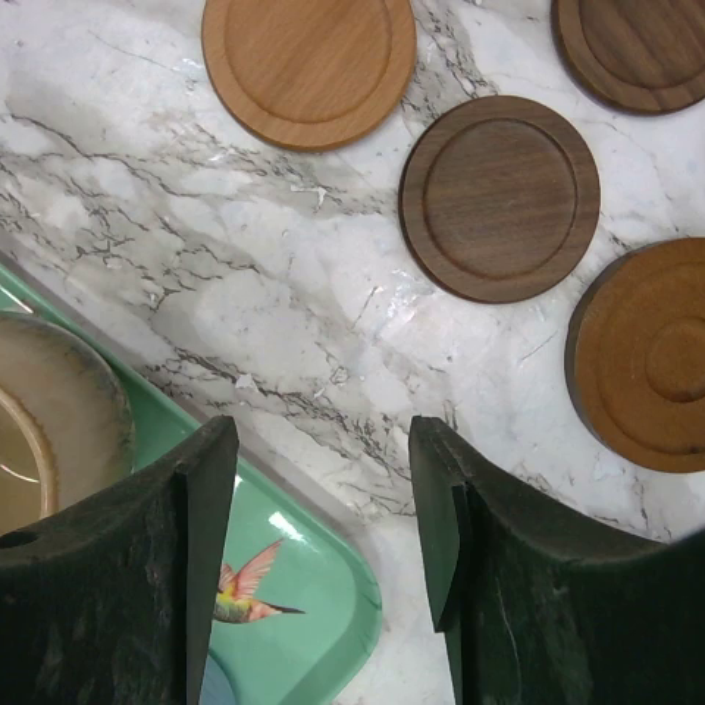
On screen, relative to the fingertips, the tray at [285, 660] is lower.
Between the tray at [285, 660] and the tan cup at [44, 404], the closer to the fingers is the tan cup.
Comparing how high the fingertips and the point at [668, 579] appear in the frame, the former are higher.
